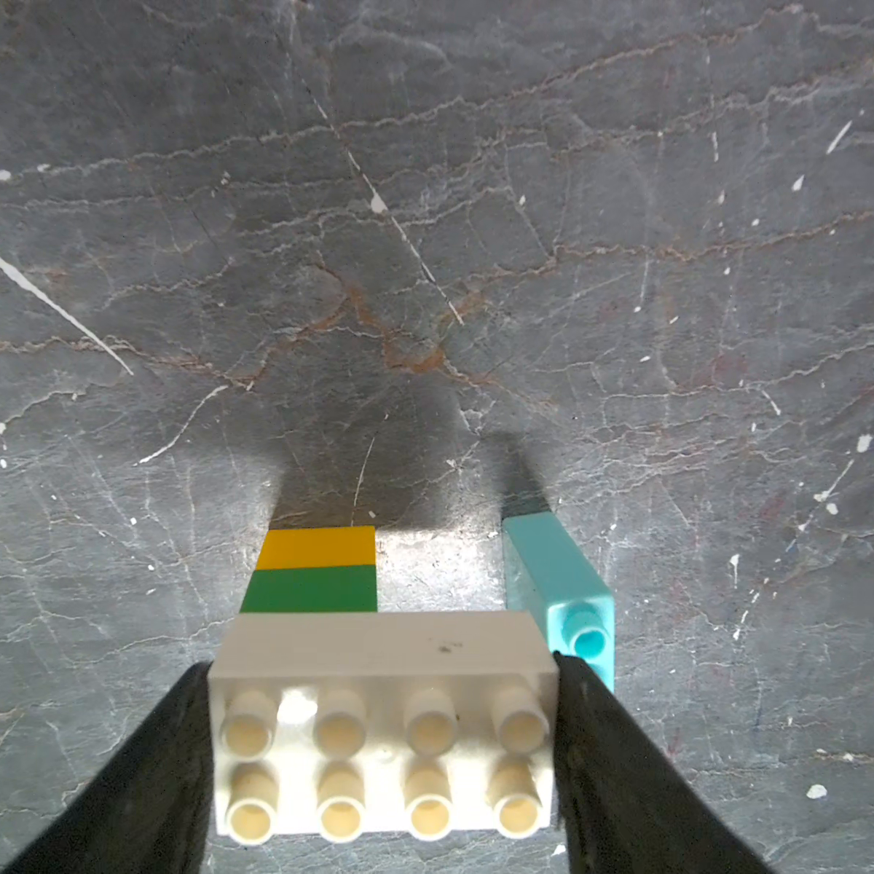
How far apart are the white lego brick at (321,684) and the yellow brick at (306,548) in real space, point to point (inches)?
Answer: 2.0 inches
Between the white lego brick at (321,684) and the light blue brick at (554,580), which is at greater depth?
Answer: The light blue brick
